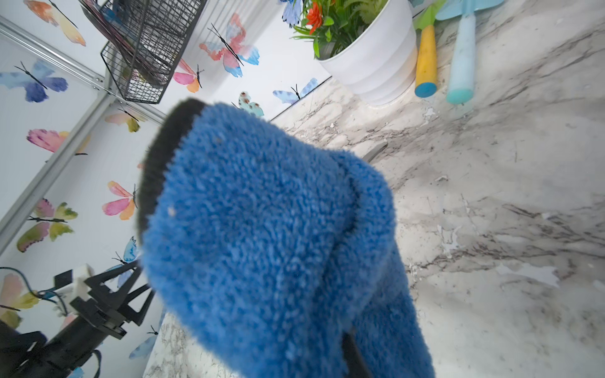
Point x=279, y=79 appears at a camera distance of 58 cm.
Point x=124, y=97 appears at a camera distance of 46 cm.
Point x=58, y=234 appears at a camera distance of 56 cm.
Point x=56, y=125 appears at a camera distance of 60 cm.
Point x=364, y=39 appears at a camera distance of 24 cm.
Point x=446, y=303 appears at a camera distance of 18 cm.
